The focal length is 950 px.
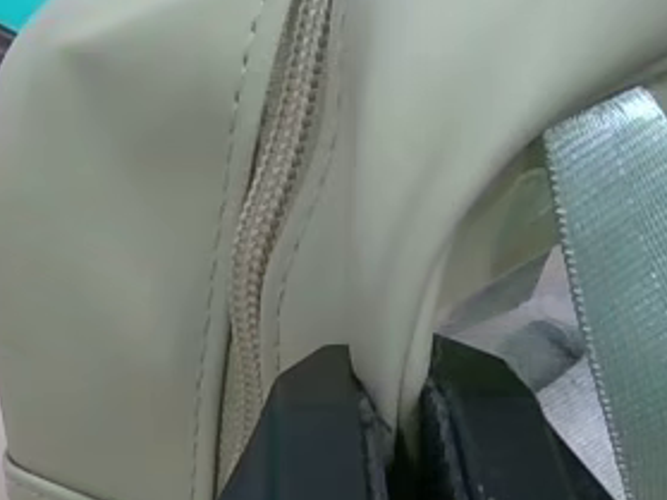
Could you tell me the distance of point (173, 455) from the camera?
0.130 metres

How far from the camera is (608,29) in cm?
10.3

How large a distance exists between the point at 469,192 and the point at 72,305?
6.7cm

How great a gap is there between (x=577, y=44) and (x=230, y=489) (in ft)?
0.195

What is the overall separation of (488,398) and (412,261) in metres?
0.014

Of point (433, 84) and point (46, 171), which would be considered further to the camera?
point (46, 171)

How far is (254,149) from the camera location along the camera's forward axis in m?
0.112

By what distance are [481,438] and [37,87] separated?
0.083 m

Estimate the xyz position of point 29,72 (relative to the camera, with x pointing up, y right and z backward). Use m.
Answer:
(0.024, -0.041, -0.128)

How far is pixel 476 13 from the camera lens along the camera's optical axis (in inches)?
3.94

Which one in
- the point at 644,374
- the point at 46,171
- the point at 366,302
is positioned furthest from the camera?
the point at 46,171

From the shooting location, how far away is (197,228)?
119 millimetres

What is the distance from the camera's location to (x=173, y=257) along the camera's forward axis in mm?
121

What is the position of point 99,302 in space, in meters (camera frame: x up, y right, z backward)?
(-0.007, -0.032, -0.129)

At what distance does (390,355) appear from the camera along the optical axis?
0.274 ft

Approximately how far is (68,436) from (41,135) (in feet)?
0.150

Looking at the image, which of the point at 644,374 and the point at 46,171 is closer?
the point at 644,374

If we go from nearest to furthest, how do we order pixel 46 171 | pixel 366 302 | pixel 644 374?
pixel 366 302 < pixel 644 374 < pixel 46 171

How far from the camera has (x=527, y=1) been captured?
0.332 feet

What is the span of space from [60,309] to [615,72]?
3.13 inches

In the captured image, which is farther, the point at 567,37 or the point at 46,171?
the point at 46,171

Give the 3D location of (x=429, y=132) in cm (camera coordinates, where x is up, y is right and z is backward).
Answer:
(1.1, 0.9, -9.1)

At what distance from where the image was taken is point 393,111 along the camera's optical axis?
0.094 m
